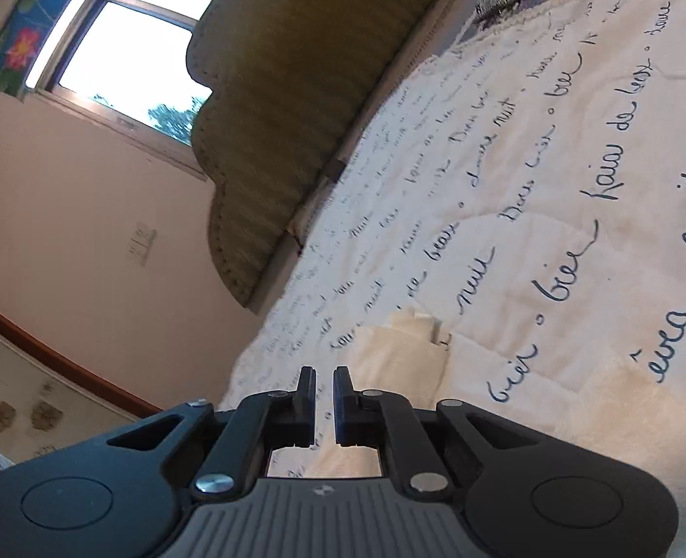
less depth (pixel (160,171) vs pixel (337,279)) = pixel (337,279)
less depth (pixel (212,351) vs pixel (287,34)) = pixel (287,34)
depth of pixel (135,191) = 1.3m
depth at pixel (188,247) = 1.4m
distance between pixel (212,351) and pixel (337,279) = 1.3m
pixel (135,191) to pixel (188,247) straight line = 0.3m
